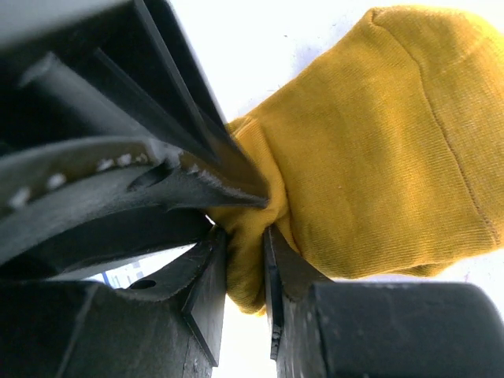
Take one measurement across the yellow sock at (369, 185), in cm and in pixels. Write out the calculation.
True span ≈ 7.9 cm
Edge pixels: (338, 42), (389, 273)
Span in pixels = √((389 - 338)² + (273 - 42)²) = 237 px
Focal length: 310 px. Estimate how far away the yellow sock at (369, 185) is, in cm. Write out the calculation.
Depth = focal length × true span / span in pixels = 310 × 7.9 / 237 = 10.3 cm
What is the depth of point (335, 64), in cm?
10.4
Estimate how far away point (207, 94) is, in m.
0.101
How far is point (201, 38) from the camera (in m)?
0.155
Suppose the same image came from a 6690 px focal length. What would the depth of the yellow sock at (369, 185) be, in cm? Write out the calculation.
Depth = focal length × true span / span in pixels = 6690 × 7.9 / 237 = 223.0 cm
